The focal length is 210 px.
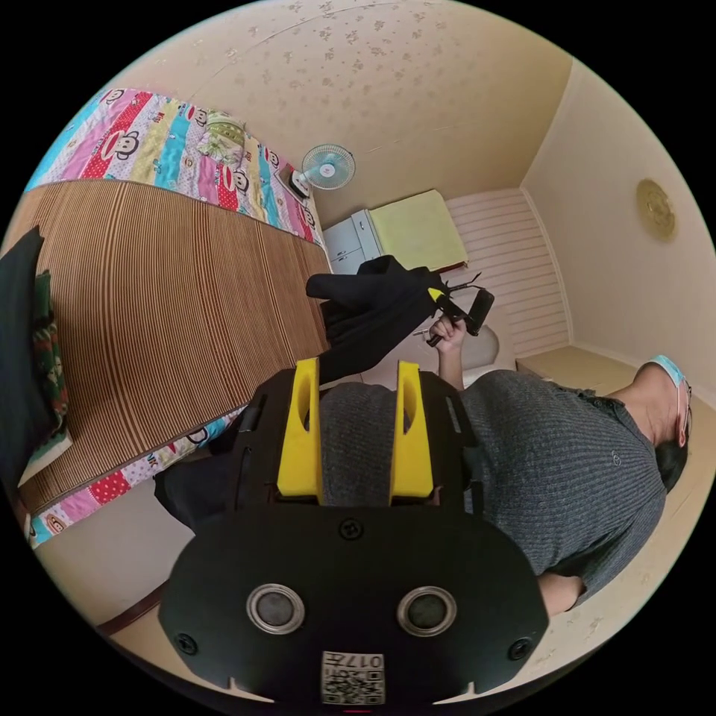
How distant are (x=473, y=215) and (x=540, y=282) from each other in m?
1.140

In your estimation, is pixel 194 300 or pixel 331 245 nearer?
pixel 194 300

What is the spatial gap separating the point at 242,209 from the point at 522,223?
9.454ft

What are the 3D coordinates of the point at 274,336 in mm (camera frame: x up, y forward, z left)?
(110, 755, 334)

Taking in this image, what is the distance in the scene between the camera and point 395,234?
2057mm

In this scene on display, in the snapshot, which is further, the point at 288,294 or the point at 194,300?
the point at 288,294

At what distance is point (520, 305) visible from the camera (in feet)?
6.589

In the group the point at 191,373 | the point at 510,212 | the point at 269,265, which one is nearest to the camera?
the point at 191,373

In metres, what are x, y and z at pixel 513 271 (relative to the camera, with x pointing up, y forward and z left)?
(1.108, 1.937, -1.774)

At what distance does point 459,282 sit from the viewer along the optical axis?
7.121 ft

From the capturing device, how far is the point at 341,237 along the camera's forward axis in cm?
215.1

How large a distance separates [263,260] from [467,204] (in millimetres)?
2526

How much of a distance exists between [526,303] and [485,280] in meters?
0.576

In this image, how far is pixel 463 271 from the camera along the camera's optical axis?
2128 millimetres

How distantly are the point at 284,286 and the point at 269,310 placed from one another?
0.185 meters

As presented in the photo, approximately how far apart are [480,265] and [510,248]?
46.1 centimetres

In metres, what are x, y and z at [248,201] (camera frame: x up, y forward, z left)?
(0.725, 0.674, 0.504)

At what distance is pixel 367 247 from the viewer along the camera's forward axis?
6.920 feet

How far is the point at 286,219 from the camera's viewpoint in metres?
0.945

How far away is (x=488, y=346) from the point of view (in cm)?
222.0

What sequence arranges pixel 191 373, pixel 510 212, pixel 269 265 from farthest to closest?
pixel 510 212 → pixel 269 265 → pixel 191 373

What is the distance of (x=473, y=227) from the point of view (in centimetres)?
195.7

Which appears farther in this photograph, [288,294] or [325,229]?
[325,229]
